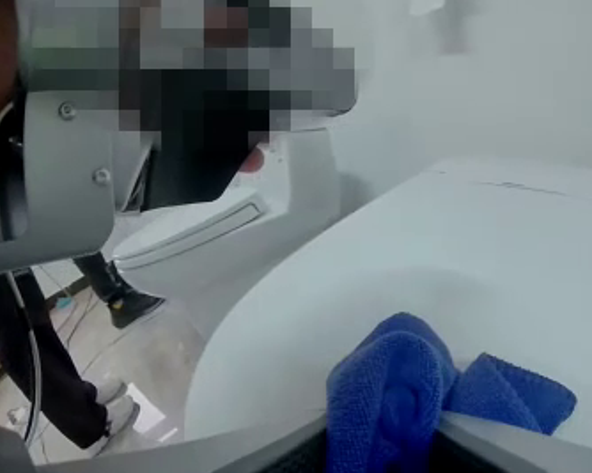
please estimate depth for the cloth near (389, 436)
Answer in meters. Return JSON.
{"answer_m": 0.068}
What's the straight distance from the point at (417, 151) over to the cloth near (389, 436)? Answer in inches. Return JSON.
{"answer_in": 33.8}
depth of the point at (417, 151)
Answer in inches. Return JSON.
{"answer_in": 30.6}
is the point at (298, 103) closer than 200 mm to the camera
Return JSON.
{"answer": true}
